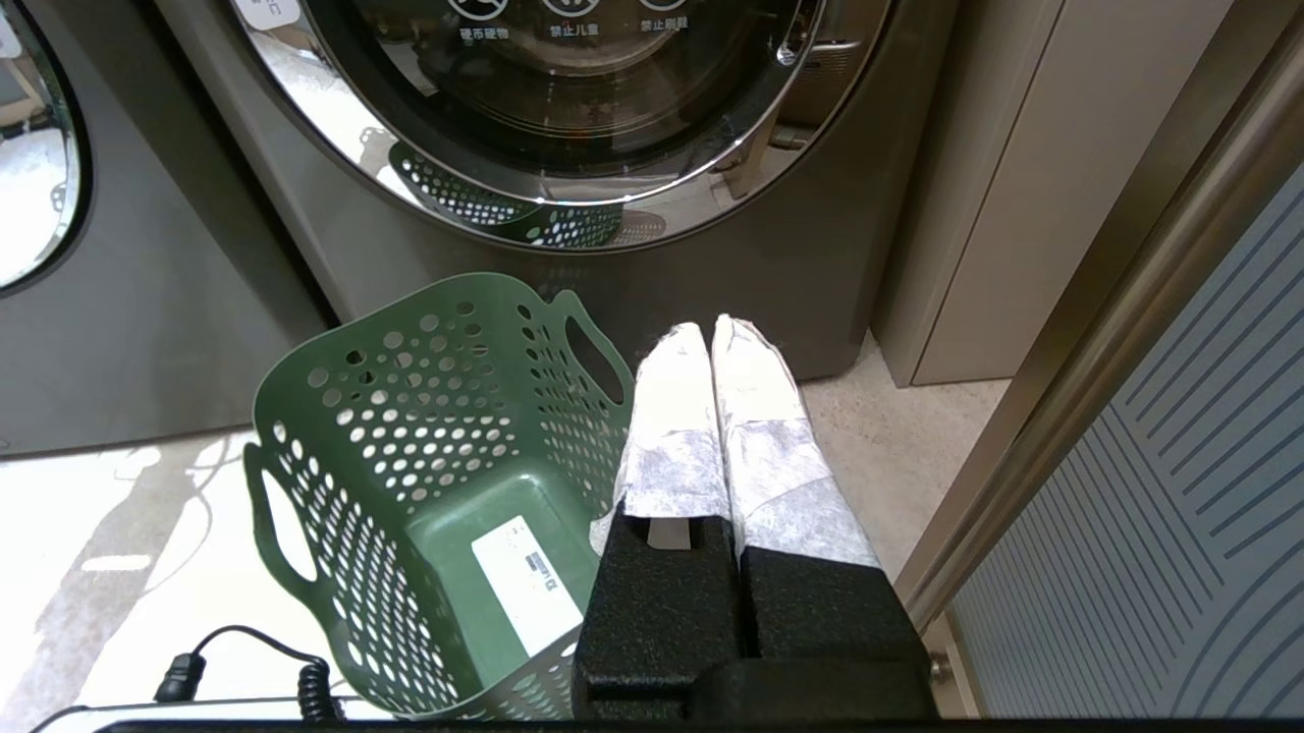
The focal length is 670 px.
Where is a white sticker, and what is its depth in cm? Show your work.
Pixel: (525, 579)
Edges: (499, 601), (553, 569)
Span in pixels = sqrt((553 - 499)^2 + (601 - 569)^2) = 63 px
Actual span ≈ 6.8 cm
Distance = focal length * actual span / span in pixels = 670 * 6.8 / 63 = 72.3 cm
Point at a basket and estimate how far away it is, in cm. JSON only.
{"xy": [427, 457], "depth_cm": 75.5}
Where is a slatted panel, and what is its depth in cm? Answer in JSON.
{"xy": [1173, 457], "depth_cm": 31.8}
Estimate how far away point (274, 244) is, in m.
0.718
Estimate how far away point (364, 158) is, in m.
0.587
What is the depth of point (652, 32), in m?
0.525
